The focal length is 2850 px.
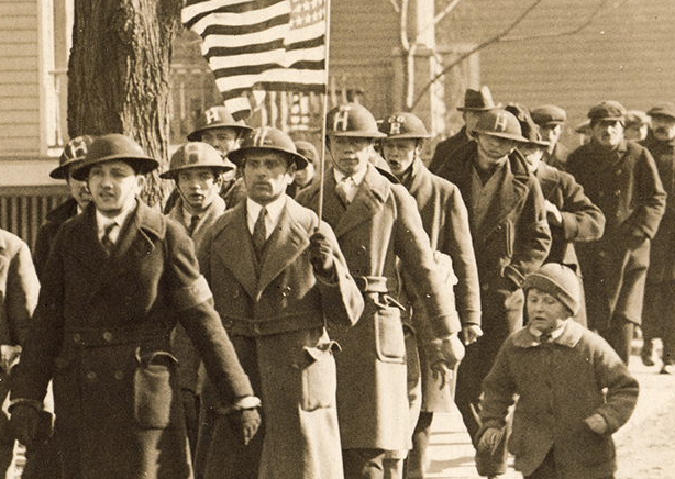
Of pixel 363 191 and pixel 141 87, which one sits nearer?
pixel 363 191

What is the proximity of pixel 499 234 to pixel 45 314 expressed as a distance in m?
6.77

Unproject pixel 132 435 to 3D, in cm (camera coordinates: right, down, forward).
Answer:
(-81, 77, 1121)

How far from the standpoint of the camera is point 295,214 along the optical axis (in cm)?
1272

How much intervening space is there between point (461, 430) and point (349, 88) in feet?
63.2

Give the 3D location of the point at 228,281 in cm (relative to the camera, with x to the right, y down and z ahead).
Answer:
(-49, 19, 1265)

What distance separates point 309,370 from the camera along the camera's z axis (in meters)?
12.5

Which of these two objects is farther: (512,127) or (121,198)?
(512,127)

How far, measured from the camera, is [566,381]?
12567 mm

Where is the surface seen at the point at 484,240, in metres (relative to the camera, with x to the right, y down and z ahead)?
(0.92, 0.00, 17.86)

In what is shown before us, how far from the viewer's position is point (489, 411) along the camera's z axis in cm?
1272

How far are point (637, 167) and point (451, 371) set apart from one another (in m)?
6.64

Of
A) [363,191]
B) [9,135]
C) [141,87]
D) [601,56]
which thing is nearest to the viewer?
[363,191]

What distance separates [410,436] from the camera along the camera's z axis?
14.2 m

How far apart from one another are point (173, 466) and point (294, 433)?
3.69 ft

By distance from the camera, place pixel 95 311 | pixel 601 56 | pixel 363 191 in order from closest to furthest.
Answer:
pixel 95 311, pixel 363 191, pixel 601 56

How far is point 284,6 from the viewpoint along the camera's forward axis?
15262 millimetres

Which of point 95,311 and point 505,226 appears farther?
point 505,226

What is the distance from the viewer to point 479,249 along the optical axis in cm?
1787

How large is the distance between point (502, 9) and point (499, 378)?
148 feet

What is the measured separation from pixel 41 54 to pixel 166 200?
61.3 feet

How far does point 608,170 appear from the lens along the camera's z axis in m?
22.5

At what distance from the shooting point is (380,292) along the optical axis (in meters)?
13.9
